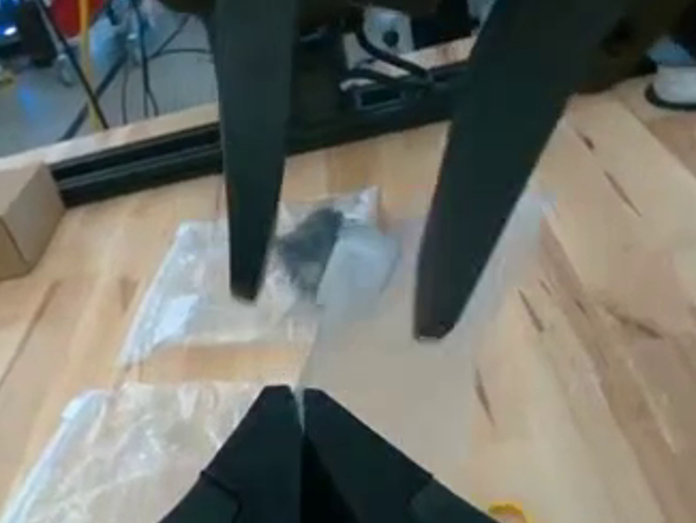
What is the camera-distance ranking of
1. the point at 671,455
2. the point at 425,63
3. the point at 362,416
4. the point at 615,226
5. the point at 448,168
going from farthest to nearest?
the point at 425,63 > the point at 615,226 > the point at 362,416 > the point at 671,455 > the point at 448,168

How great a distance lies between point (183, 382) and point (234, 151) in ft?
1.00

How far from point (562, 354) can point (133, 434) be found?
0.22 m

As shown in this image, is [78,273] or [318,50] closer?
[78,273]

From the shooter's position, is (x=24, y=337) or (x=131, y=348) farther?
(x=24, y=337)

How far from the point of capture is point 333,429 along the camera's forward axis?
8.7 centimetres

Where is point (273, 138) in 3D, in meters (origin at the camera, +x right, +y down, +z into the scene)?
(-0.011, -0.017, 0.099)

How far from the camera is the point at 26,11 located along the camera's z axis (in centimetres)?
356.3

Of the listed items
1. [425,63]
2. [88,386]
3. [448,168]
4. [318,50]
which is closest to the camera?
[448,168]

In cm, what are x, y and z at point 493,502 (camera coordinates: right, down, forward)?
(5.8, 9.8, 28.8)

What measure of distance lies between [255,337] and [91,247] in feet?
0.70

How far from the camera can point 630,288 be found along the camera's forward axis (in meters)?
0.38

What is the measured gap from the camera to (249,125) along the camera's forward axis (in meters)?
0.10

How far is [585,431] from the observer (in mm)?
311

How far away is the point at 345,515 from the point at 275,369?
0.31 metres

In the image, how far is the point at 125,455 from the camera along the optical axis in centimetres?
34.2

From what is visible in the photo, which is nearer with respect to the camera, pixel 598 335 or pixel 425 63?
pixel 598 335

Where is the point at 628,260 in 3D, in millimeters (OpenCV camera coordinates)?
(148, 0, 401)

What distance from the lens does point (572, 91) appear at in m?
0.10

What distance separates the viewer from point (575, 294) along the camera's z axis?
387 mm

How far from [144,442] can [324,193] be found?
25.1 cm

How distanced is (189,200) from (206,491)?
1.717 ft

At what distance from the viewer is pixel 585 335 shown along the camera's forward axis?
0.36 meters
